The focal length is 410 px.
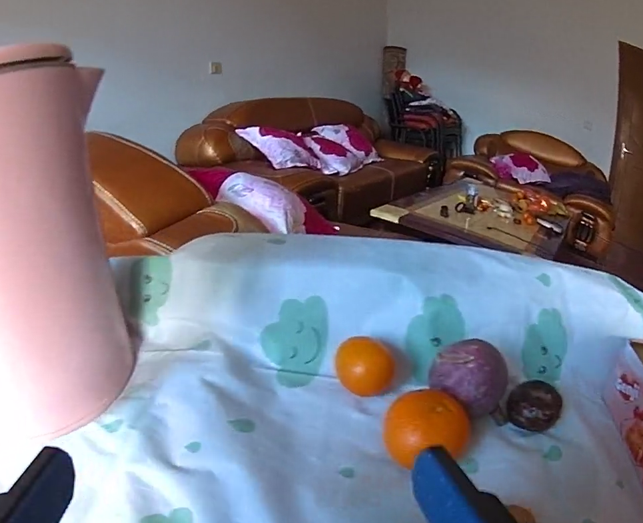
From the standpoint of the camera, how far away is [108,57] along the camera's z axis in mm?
1883

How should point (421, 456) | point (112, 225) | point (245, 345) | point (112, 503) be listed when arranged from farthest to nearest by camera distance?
point (112, 225) → point (245, 345) → point (112, 503) → point (421, 456)

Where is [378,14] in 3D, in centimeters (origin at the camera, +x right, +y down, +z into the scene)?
(77.6, -281.2, 400.3)

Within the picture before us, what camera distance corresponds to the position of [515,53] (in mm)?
3531

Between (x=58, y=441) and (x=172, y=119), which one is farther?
(x=172, y=119)

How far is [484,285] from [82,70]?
0.951ft

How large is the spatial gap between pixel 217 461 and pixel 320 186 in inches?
81.42

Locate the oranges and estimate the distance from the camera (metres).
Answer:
(428, 428), 0.183 metres

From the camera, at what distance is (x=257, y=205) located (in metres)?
1.246

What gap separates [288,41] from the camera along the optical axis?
302.1 centimetres

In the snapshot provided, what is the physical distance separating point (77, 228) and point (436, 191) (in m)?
2.123

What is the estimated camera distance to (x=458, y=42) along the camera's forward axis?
3829mm

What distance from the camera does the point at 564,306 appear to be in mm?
278

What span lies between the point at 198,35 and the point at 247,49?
1.487 ft

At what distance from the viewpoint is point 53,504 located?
68 millimetres

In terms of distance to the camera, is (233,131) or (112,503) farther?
(233,131)

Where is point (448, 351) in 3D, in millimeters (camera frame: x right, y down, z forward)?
(74, 49, 224)

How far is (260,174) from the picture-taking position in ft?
6.756

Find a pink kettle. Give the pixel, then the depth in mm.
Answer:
(1, 251), 147 mm
